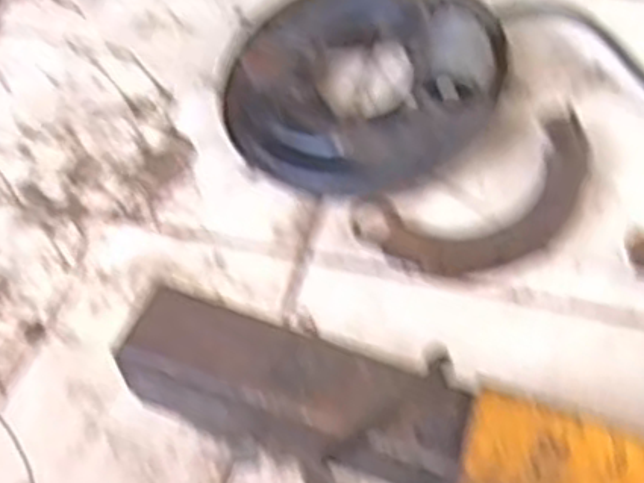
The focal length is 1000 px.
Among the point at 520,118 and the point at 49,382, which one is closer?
the point at 49,382

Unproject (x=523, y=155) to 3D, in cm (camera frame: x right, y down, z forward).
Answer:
(18.2, -7.8, 89.4)

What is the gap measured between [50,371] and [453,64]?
0.43 meters

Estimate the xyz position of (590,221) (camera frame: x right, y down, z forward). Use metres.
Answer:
(0.232, -0.017, 0.852)

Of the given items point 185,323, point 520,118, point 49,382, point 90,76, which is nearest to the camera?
point 185,323

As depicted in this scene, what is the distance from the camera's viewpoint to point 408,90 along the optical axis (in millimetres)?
928

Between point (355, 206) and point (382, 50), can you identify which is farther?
point (382, 50)

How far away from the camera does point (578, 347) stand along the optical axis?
31.06 inches

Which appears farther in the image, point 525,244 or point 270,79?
point 270,79

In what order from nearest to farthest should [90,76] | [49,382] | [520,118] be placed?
[49,382] < [520,118] < [90,76]

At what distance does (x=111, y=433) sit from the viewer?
78.3 centimetres

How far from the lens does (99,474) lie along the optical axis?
0.77 metres

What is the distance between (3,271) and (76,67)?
0.24 m

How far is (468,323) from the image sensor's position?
81.7 cm

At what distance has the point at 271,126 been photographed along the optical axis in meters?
0.93

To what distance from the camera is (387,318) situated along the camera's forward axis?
830 mm

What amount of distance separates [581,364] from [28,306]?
465 mm

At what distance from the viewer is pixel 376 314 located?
832 mm

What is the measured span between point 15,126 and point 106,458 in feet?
1.21

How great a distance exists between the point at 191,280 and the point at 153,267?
3.9 cm

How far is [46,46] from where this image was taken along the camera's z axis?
103.5 cm

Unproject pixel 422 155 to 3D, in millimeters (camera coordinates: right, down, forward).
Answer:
(89, -77, 885)

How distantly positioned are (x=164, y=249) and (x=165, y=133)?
0.13 meters
